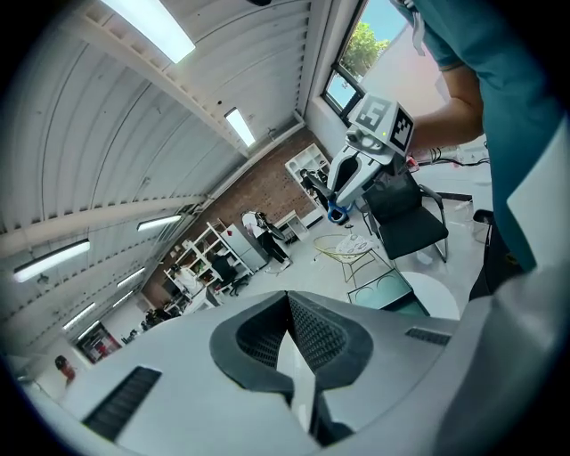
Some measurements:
Input: Tell me the distance from the viewpoint to the point at (191, 252). Tell me briefly.
Output: That's 5.87 m.
Input: When you look at this photo, can you tell me which of the two, the point at (400, 142) or the container seen at (385, 291), is positioned farther away from the camera that took it? Tell me briefly.
Output: Looks like the container seen at (385, 291).
Input: The point at (192, 163) is how far from the camera? Tell me briefly.
Output: 3.38 m or so.
Input: State how much farther from the camera the point at (183, 256) is than the point at (259, 289). Tell me briefly.
Output: Estimated 1.69 m.
